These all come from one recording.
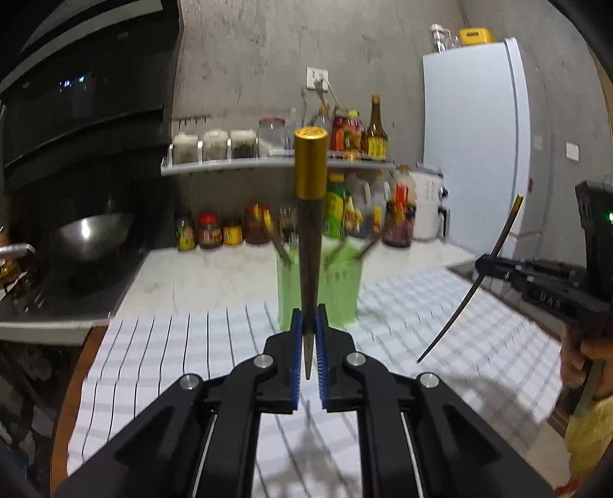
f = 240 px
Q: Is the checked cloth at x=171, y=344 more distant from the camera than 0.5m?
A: no
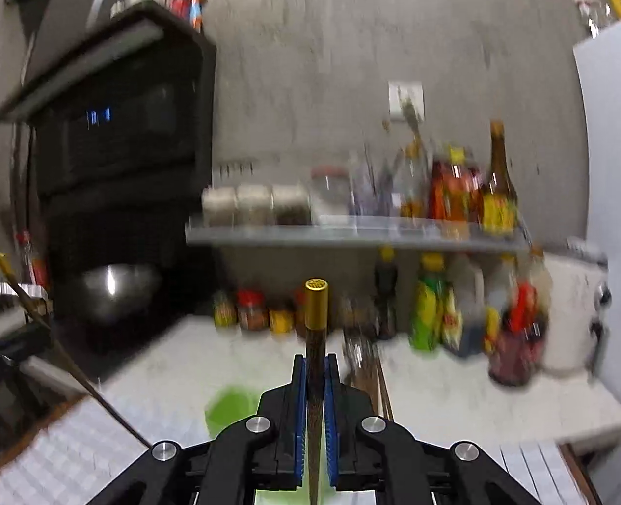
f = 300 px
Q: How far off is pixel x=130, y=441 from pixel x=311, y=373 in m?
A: 0.484m
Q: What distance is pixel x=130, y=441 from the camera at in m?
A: 0.368m
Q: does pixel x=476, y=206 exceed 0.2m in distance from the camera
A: yes
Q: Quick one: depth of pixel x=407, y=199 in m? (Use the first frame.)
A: 0.758m
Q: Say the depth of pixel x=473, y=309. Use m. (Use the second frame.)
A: 0.627m
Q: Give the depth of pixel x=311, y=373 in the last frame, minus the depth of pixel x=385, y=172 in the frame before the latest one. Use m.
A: -0.774m
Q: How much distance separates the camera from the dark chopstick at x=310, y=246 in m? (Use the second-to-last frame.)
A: 0.074m
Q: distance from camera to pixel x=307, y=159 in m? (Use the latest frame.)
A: 0.751m
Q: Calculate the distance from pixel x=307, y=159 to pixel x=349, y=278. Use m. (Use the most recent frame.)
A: 0.326m
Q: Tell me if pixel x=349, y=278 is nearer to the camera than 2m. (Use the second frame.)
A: yes
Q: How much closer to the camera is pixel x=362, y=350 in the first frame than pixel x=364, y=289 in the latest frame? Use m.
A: 0.399m
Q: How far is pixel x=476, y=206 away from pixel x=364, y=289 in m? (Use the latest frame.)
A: 0.347m
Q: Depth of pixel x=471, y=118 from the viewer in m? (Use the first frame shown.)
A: 0.658m
